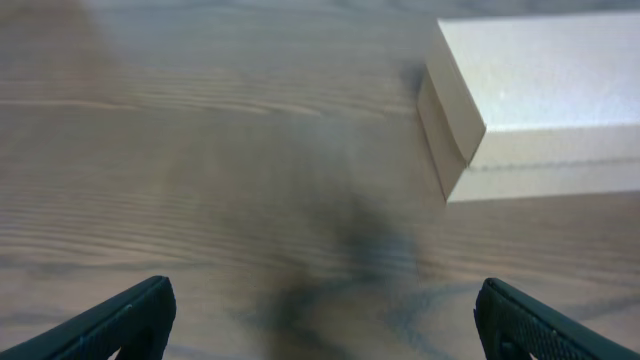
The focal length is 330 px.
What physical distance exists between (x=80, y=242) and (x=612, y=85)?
1.469 ft

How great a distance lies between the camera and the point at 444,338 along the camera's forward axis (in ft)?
0.78

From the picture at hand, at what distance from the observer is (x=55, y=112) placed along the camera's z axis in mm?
387

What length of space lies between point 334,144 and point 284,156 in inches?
2.12

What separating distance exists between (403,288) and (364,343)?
0.05m

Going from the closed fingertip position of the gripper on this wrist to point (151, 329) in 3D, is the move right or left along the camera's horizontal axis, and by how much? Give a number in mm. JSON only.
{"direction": "left", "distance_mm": 45}

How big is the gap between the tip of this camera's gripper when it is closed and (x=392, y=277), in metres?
0.18

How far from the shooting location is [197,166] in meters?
0.33

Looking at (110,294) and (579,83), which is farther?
(110,294)

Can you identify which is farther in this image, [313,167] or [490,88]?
[313,167]

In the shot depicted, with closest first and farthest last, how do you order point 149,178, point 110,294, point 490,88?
point 490,88
point 110,294
point 149,178

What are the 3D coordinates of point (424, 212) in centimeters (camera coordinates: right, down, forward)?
(9.3, 2.9, 29.5)

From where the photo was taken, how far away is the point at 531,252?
10.65 inches

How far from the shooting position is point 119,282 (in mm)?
267

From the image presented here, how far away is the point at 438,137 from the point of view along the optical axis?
12.23 inches

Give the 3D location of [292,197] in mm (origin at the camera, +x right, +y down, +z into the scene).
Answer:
(-28, 16, 308)

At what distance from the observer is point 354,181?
0.32 m

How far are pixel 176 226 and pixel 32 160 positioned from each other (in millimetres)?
196

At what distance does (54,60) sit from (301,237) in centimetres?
44.6

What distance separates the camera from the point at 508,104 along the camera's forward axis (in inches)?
8.83

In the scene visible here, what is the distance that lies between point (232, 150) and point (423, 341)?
0.818ft

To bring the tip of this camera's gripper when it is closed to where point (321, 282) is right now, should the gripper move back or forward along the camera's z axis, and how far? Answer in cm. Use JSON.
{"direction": "forward", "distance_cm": 16.7}

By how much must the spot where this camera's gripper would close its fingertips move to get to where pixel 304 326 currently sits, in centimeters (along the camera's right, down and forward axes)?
(-1.3, 7.6, 14.9)

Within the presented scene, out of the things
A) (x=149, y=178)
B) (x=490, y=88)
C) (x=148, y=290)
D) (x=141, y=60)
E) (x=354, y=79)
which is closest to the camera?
(x=148, y=290)

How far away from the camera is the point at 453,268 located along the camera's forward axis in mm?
265

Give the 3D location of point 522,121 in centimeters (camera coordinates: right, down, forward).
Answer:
(13.4, -4.0, 21.6)

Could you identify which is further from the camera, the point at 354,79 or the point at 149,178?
the point at 354,79
